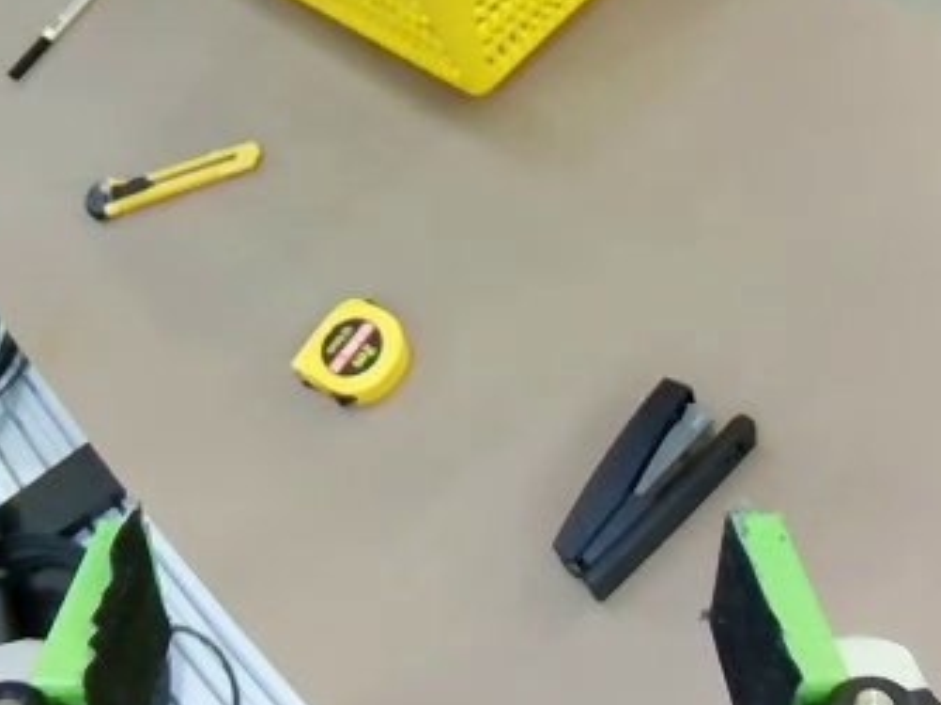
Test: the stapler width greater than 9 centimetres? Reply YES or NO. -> NO
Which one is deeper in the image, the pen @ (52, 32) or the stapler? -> The pen is the more distant one.
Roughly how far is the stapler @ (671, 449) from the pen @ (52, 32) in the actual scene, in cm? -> It comes to 69.2 centimetres.
